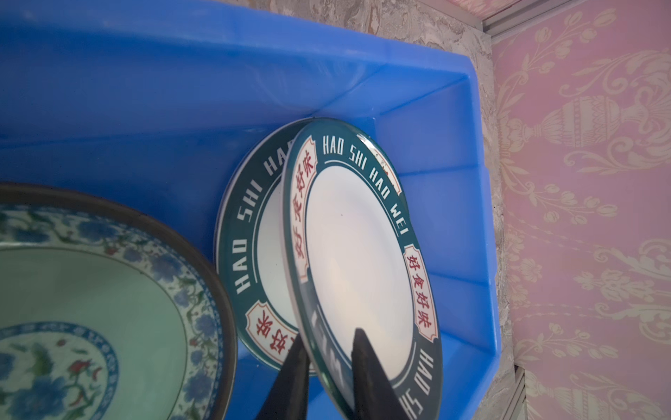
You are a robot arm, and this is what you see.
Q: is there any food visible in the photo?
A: No, none visible
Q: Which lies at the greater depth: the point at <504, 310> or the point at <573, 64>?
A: The point at <504, 310> is deeper.
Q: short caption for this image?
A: Gripper reaching for dishes in a tub
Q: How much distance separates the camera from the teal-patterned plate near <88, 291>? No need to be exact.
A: Depth: 96 mm.
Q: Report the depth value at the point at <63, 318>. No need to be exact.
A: Roughly 92 mm from the viewpoint.
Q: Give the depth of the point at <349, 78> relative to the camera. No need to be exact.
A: 125 mm from the camera.
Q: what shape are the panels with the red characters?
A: They're roughly rectangular labels, slightly curved to follow the rim.
